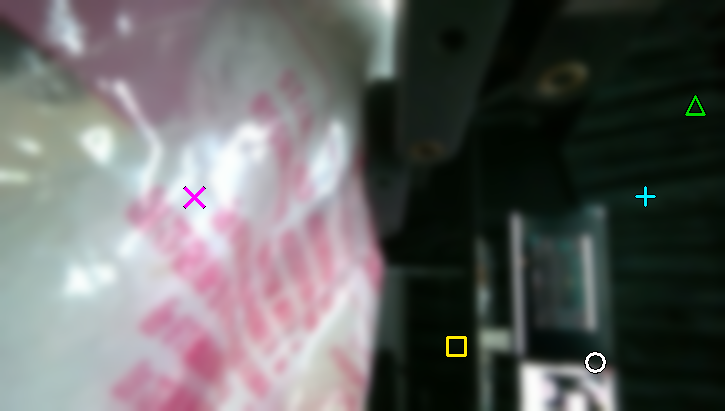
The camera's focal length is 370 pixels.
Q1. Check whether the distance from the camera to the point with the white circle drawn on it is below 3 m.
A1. Yes.

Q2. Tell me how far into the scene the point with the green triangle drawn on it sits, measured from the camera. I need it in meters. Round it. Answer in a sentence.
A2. The camera sees the point with the green triangle drawn on it at a depth of 1.8 m.

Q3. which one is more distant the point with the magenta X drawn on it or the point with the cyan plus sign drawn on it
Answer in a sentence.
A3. Seen from the camera, of the point with the magenta X drawn on it and the point with the cyan plus sign drawn on it the further one is the point with the cyan plus sign drawn on it.

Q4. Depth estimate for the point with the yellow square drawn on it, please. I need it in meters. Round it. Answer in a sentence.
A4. The point with the yellow square drawn on it has a depth from the camera of 1.6 m.

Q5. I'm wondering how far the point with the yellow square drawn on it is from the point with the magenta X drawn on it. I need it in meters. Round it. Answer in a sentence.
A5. The 3D distance between the point with the magenta X drawn on it and the point with the yellow square drawn on it comes to 1.7 m.

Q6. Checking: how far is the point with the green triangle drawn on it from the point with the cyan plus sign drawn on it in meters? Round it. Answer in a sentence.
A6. From the point with the green triangle drawn on it to the point with the cyan plus sign drawn on it it is 0.5 m.

